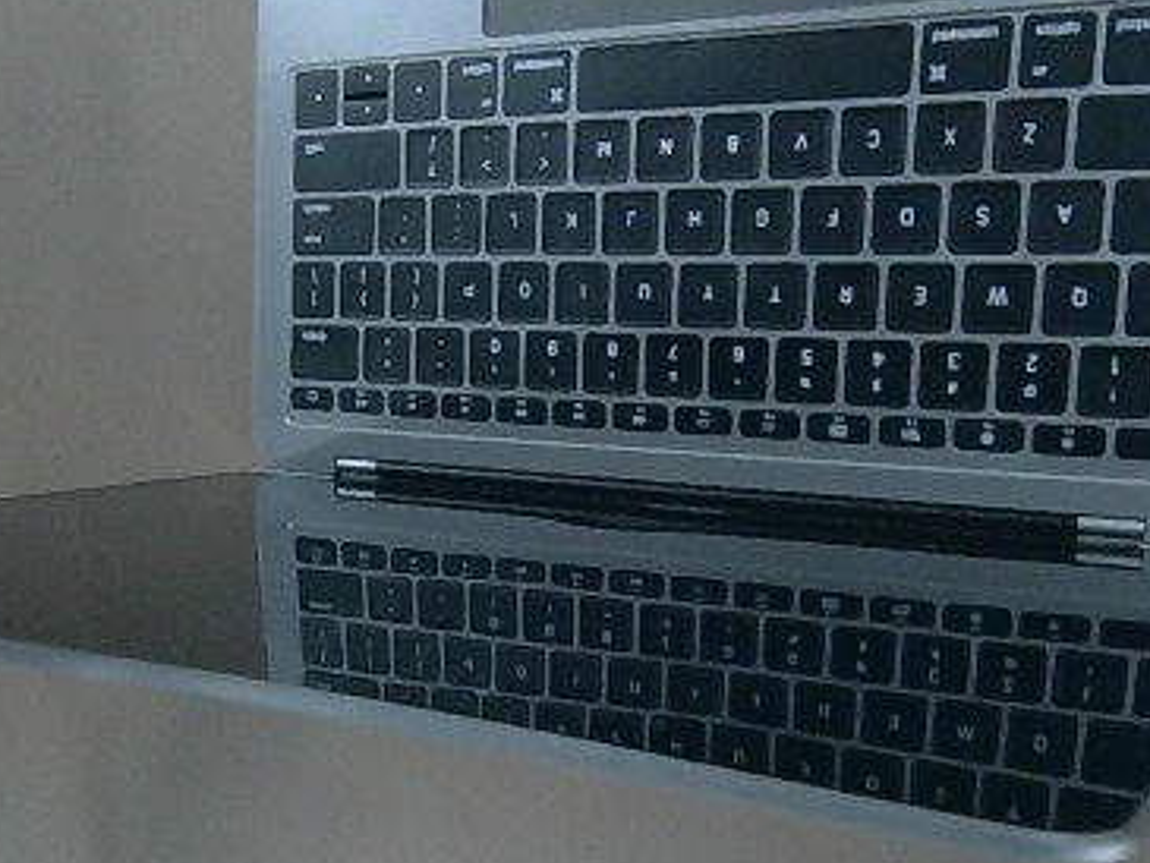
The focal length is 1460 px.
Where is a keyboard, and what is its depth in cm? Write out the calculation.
Location: (959, 237)
Edges: (768, 450), (783, 28)
Apparent span = sqrt((783 - 768)^2 + (450 - 28)^2) = 422 px
Physical span: about 10.5 cm
Distance = focal length * physical span / apparent span = 1460 * 10.5 / 422 = 36.3 cm
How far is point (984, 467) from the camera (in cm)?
35.0
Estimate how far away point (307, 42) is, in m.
0.43
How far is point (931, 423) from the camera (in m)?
0.35
